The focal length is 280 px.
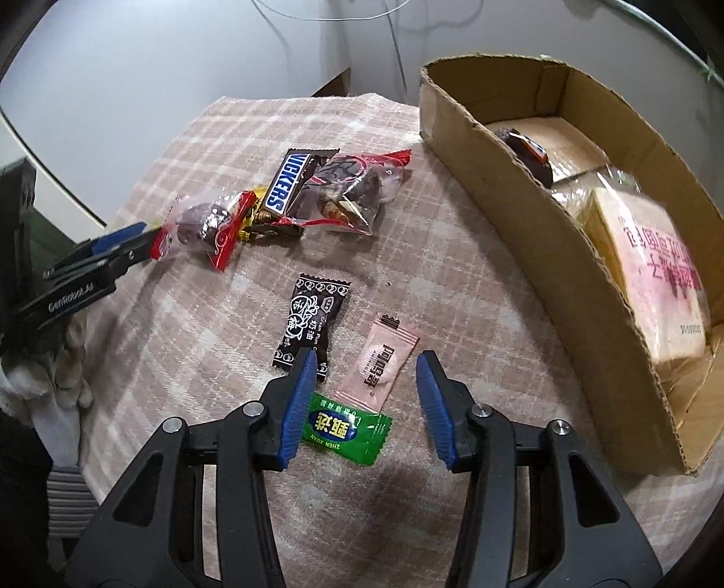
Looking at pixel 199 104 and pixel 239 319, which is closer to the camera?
pixel 239 319

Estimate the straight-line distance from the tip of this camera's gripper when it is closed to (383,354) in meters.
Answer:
0.011

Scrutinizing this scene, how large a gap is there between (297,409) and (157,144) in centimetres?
38.8

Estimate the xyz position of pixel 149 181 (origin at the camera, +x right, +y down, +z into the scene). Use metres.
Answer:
(-0.248, -0.121, 0.236)

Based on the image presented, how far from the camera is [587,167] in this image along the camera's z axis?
0.493ft

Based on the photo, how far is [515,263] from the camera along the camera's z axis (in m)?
0.137

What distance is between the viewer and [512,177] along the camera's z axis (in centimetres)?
9.5

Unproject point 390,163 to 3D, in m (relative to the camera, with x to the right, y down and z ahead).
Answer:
(0.016, -0.073, 0.156)

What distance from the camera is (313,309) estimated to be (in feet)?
0.435

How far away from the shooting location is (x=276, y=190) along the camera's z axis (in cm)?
15.7

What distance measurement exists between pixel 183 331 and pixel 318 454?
0.111 metres

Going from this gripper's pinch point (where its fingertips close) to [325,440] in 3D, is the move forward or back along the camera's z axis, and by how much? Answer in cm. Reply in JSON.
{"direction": "back", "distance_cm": 2.0}

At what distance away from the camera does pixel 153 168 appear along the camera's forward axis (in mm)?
245

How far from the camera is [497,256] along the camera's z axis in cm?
14.0

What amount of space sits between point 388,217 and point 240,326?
107mm

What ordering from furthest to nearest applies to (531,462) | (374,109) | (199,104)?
(199,104), (374,109), (531,462)

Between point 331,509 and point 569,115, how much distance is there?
0.342 meters

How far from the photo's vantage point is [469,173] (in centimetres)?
13.9

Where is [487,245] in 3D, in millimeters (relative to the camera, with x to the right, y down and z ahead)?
(69, -22, 144)

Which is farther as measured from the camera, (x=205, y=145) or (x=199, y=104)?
(x=199, y=104)

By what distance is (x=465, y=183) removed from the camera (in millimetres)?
152

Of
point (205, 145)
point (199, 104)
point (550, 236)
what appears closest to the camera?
point (550, 236)

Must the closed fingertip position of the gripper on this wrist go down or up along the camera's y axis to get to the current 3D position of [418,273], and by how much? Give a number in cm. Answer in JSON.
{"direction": "up", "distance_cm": 4.3}

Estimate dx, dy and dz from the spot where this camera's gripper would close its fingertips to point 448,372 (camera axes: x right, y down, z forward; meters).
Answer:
(0.038, 0.004, -0.009)

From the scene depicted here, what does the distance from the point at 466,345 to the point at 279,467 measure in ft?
0.320

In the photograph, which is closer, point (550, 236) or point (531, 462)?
point (531, 462)

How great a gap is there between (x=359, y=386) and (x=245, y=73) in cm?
48.0
